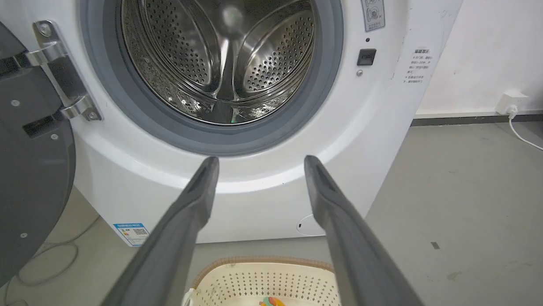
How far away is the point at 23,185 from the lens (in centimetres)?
25.9

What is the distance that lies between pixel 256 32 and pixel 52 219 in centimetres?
60.3

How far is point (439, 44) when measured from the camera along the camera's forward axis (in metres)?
0.276

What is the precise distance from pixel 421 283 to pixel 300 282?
312mm

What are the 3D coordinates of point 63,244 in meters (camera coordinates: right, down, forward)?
(-0.603, 0.266, 0.586)

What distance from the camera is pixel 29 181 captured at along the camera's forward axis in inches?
10.35

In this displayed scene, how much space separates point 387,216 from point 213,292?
525mm

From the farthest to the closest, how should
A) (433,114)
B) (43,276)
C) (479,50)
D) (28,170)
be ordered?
1. (433,114)
2. (479,50)
3. (43,276)
4. (28,170)

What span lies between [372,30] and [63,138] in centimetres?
43.9

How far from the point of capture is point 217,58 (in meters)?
0.630

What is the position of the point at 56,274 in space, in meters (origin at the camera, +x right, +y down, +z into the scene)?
(-0.562, 0.320, 0.524)

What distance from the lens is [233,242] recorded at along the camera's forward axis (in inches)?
23.10

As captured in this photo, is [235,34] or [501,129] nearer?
[235,34]

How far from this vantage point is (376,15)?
0.873 feet

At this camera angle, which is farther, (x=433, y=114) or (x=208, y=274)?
(x=433, y=114)

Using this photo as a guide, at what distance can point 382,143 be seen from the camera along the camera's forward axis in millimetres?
378

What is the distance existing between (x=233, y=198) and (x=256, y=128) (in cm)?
15.1

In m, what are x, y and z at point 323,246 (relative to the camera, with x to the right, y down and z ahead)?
(0.137, 0.249, 0.583)

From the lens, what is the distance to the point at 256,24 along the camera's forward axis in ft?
1.918

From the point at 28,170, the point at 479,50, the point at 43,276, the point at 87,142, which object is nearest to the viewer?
the point at 28,170

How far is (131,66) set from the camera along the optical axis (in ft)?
1.160

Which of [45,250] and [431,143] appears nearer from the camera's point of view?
[45,250]

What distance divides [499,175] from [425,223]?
42.6 centimetres
